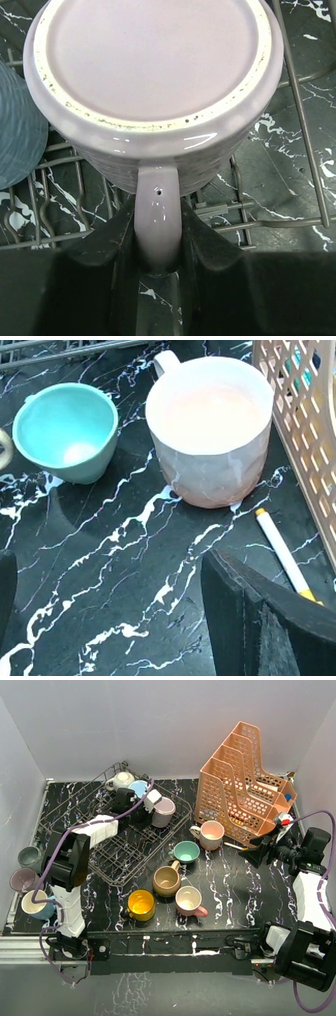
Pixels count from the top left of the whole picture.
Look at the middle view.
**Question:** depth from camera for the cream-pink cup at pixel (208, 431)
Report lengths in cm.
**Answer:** 28.8

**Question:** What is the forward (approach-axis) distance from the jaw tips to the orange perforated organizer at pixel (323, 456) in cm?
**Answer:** 11.9

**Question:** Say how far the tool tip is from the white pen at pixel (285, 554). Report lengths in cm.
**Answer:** 19.7

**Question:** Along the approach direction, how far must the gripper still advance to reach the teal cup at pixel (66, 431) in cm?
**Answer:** 22.4

